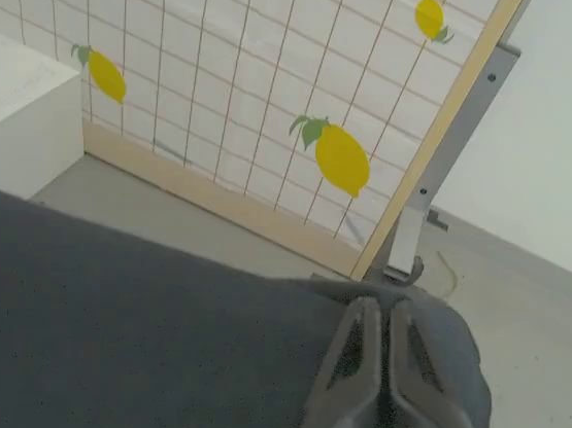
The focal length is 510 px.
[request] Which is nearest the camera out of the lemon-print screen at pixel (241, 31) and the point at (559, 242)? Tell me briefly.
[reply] Going with the lemon-print screen at pixel (241, 31).
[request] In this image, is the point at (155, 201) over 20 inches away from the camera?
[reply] yes
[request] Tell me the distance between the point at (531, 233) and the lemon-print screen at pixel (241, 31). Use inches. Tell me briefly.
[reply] Somewhere around 22.5 inches.
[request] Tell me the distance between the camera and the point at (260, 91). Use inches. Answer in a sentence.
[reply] The depth is 26.2 inches.
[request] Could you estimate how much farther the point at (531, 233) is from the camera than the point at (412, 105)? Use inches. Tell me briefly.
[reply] Approximately 9.4 inches.
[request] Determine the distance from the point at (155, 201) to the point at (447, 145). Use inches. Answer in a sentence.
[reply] That's roughly 18.2 inches.
